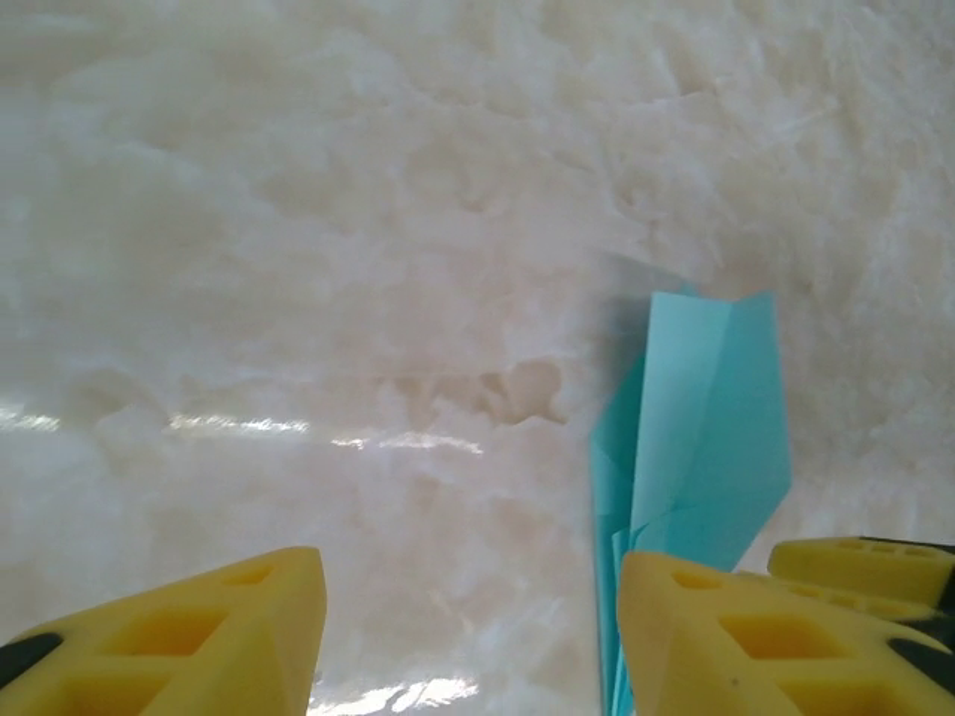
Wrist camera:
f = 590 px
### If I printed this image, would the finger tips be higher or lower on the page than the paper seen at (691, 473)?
Lower.

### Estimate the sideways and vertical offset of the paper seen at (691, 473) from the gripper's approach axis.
Right: 9.7 centimetres, down: 8.6 centimetres.

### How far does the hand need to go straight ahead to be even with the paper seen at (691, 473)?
14.3 centimetres.

